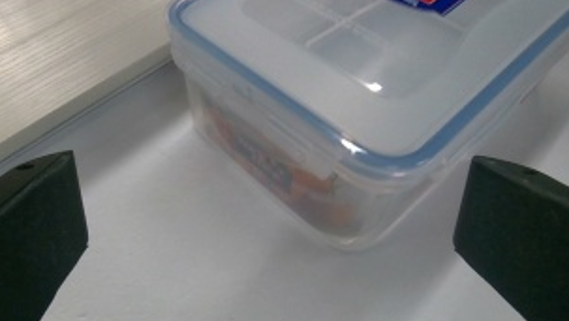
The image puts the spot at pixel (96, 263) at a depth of 16.3 centimeters.
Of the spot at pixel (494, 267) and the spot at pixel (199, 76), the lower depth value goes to the spot at pixel (494, 267).
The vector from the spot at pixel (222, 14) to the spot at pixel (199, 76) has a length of 2.7 centimeters.
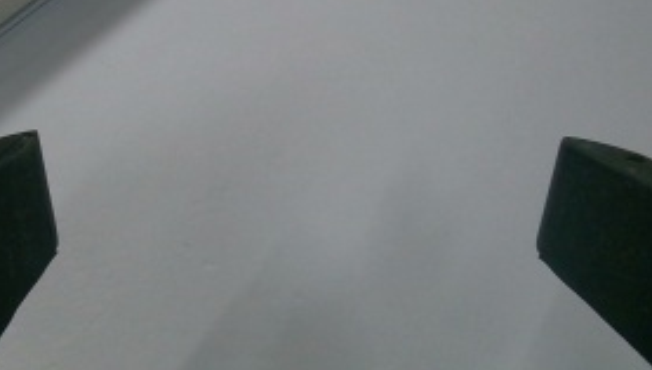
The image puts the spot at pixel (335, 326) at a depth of 14.2 centimeters.
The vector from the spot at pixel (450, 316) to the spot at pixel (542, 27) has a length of 12.0 centimeters.
